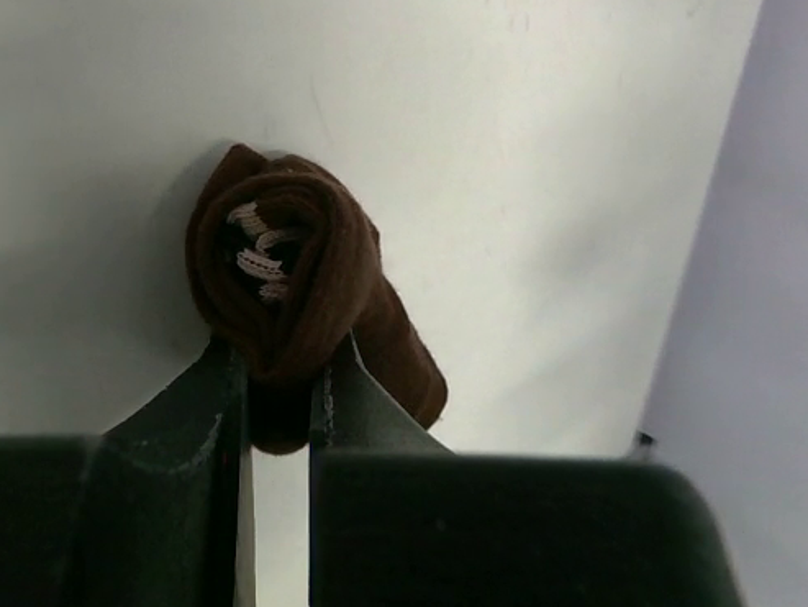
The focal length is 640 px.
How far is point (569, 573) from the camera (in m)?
0.030
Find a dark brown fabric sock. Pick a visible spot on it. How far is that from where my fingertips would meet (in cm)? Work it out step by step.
Where the fingertips would meet: pixel (294, 325), depth ≈ 14.9 cm
Dark brown fabric sock: pixel (340, 292), depth ≈ 11.2 cm
Forward = object depth - fingertip depth = 11.2 - 14.9 = -3.7 cm
Right of the fingertips ≈ 0.9 cm
Down from the fingertips ≈ -1.0 cm
Total distance = sqrt(forward^2 + right^2 + down^2) = sqrt((-3.7)^2 + 0.9^2 + (-1.0)^2) = 3.9 cm
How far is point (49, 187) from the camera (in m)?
0.126
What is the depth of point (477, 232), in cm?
24.3
